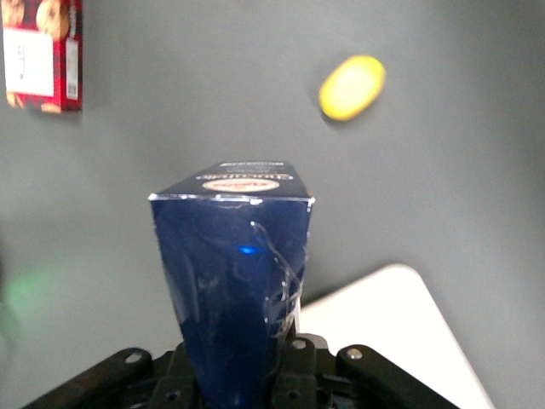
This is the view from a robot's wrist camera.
Could you figure out which of the spot at pixel (35,221) and the spot at pixel (189,73) is farther away?

The spot at pixel (35,221).

The spot at pixel (162,122) vs the spot at pixel (26,234): is the first one farther from the camera?

No.

Not the pixel distance, the real one: how far is the spot at pixel (162,122) from the spot at pixel (72,265)?

29.5 centimeters.

Can you measure the spot at pixel (295,101) to the spot at pixel (26,234)?

48.7 centimeters.

Tell me the distance from the camera to the spot at pixel (295,101).

42.3 centimeters.

what's the real distance the spot at pixel (189,73) to the spot at pixel (318,244)

29.1 centimeters.

Guess how far the spot at pixel (72,265) is from the lens.

54.8 centimeters.

Can you tell how far the spot at pixel (318,244) is from the camera?

46.8 centimeters.

